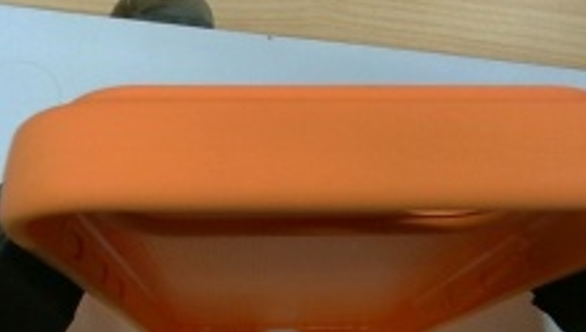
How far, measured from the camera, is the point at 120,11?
26.8 centimetres

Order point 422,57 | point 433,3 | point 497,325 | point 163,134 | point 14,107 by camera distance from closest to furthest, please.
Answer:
1. point 163,134
2. point 497,325
3. point 14,107
4. point 422,57
5. point 433,3

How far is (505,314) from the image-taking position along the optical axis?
0.200 m

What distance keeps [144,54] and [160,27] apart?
0.57 inches

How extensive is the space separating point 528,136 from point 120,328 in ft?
0.551

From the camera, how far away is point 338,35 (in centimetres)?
27.3

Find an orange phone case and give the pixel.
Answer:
(346,224)

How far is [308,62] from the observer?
0.241m

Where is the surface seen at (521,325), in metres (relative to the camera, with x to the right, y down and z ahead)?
(0.076, 0.053, 0.199)

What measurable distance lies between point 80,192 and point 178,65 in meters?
0.193

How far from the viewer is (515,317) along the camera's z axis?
200mm

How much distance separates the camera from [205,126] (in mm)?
52

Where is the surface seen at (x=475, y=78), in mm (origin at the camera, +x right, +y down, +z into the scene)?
(75, -36, 243)

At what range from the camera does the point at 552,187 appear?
0.053 metres

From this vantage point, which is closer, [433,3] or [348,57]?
[348,57]

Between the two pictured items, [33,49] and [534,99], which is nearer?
[534,99]

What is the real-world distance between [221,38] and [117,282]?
16.7 cm

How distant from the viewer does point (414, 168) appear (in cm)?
5.2
